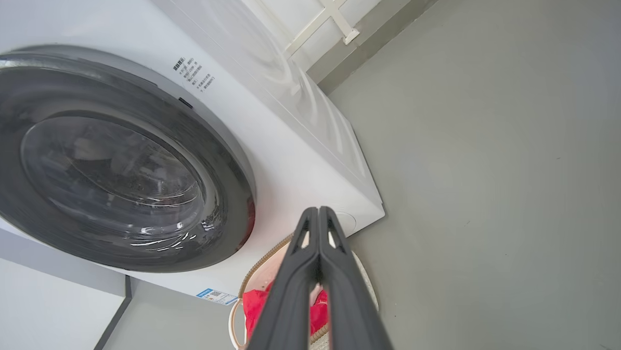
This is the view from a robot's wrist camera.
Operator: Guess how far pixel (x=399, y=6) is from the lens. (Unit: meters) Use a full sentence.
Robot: Relative to the camera, pixel (x=399, y=6) sits at a depth of 1.066 meters.
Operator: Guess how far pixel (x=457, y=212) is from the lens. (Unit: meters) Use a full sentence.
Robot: Relative to the camera, pixel (x=457, y=212) sits at a depth of 0.489 meters.
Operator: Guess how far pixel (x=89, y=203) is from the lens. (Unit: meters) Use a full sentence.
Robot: Relative to the camera, pixel (x=89, y=203) sits at a depth of 0.518 meters.
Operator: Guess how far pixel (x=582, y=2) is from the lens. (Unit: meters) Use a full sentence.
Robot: Relative to the camera, pixel (x=582, y=2) sits at a depth of 0.553 meters.
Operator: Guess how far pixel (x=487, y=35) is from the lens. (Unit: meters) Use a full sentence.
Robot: Relative to the camera, pixel (x=487, y=35) sits at a depth of 0.719 meters.
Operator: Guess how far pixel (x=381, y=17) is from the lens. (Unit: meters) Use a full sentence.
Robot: Relative to the camera, pixel (x=381, y=17) sits at a depth of 1.119 meters.
